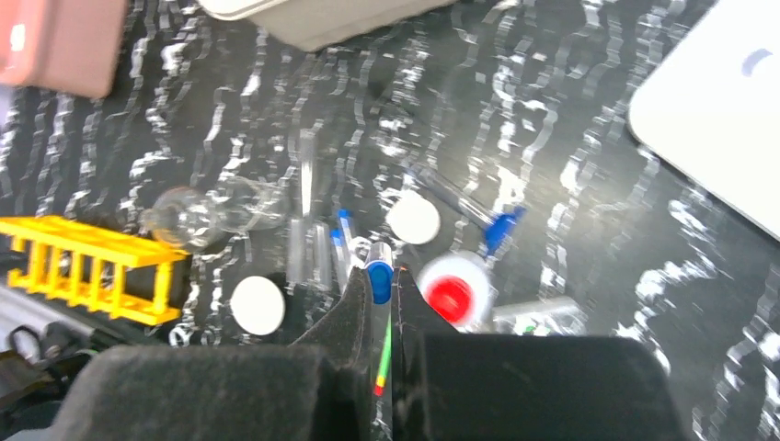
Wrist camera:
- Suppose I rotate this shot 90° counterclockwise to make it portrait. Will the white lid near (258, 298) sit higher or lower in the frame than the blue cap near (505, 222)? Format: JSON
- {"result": "lower"}
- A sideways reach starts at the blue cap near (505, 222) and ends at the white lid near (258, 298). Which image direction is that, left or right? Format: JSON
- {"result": "left"}
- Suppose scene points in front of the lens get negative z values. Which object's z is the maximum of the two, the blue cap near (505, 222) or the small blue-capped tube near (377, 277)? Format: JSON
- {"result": "the small blue-capped tube"}
